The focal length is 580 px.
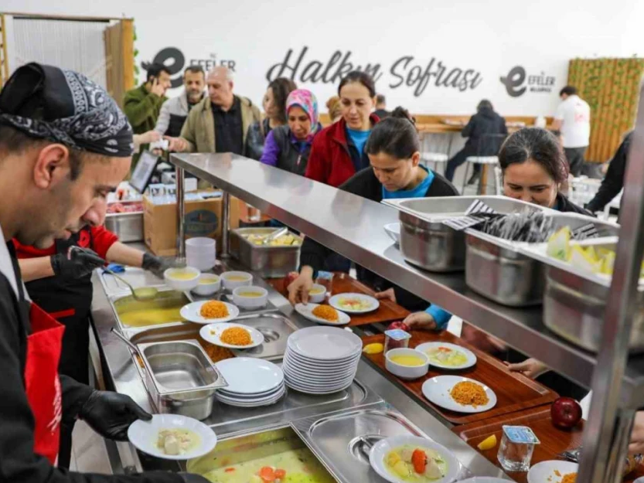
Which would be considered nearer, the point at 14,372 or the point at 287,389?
the point at 14,372

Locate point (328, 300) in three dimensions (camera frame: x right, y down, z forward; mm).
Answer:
(25, 253, 2485)

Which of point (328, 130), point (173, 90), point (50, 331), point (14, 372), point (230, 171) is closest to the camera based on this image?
point (14, 372)

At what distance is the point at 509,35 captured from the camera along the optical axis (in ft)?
31.0

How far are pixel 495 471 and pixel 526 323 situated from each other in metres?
0.74

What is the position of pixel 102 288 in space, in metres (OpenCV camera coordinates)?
(-0.95, 0.20, 2.44)

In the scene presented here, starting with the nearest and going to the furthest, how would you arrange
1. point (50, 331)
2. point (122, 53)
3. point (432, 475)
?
point (50, 331)
point (432, 475)
point (122, 53)

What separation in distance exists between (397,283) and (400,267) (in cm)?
4

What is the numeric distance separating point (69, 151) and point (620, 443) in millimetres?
956

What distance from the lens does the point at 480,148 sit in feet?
28.1

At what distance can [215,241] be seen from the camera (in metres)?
2.73

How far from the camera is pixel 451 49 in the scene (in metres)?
8.88

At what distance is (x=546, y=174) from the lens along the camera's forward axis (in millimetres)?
2067

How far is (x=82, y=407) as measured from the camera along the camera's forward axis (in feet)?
4.71

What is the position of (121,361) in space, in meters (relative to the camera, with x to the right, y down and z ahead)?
(-0.64, 0.39, 1.82)

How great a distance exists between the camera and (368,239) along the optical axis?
122cm

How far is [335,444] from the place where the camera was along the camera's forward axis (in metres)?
1.49

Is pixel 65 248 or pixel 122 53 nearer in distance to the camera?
pixel 65 248

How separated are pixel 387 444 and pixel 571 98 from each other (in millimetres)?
8270

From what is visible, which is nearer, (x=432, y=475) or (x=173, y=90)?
(x=432, y=475)

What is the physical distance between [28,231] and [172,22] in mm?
6335

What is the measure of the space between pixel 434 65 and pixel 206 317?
763 centimetres

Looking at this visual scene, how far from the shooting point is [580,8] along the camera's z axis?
9.96m
